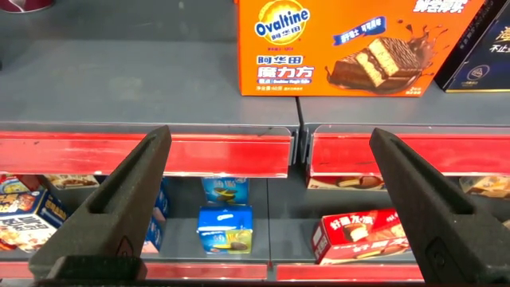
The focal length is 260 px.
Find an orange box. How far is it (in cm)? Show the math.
Pixel: (328, 47)
Edge pixels: (238, 48), (452, 48)
Apparent size = 452 - 238 = 214 px
Actual size ≈ 17.9 cm
Depth = focal length * actual size / apparent size = 260 * 17.9 / 214 = 21.7 cm
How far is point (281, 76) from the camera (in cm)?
23.6
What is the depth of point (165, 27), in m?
0.334
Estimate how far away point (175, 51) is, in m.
0.301
